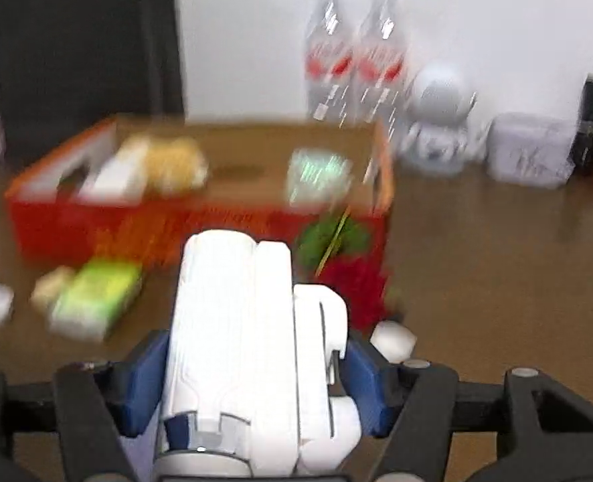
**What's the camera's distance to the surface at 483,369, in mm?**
305 millimeters.

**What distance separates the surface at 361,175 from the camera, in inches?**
21.8 inches.

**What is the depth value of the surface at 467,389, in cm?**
9.4 centimeters.

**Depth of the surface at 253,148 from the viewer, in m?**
0.564 meters.

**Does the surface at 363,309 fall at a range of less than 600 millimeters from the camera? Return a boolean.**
True

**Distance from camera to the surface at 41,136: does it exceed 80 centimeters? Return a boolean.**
False

